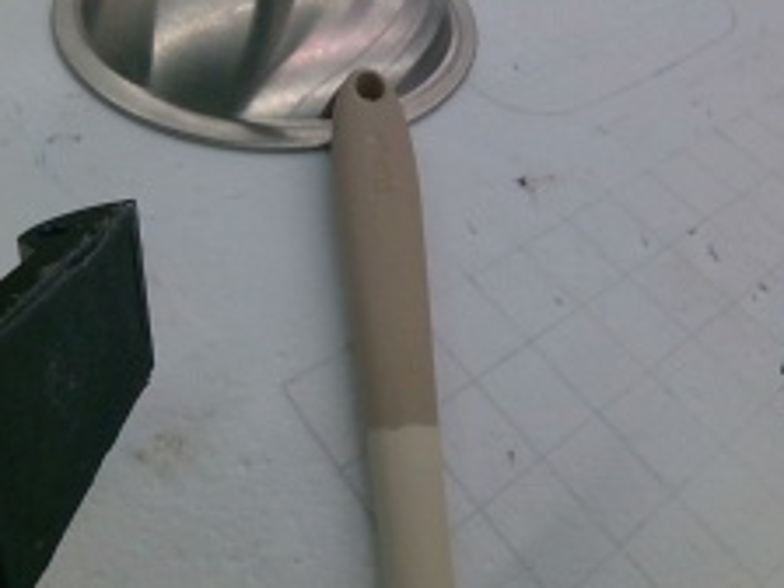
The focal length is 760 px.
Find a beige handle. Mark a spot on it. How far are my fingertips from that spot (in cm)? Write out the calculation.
Where the fingertips would meet: at (457, 253), depth ≈ 11.4 cm
Beige handle: at (386, 309), depth ≈ 18.1 cm
Ahead = object depth - fingertip depth = 18.1 - 11.4 = 6.7 cm
Right of the fingertips ≈ -1.1 cm
Down from the fingertips ≈ 1.8 cm
Distance = sqrt(ahead^2 + right^2 + down^2) = sqrt(6.7^2 + (-1.1)^2 + 1.8^2) = 7.0 cm
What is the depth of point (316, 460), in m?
0.17
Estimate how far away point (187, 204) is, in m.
0.21
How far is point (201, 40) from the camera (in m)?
0.25
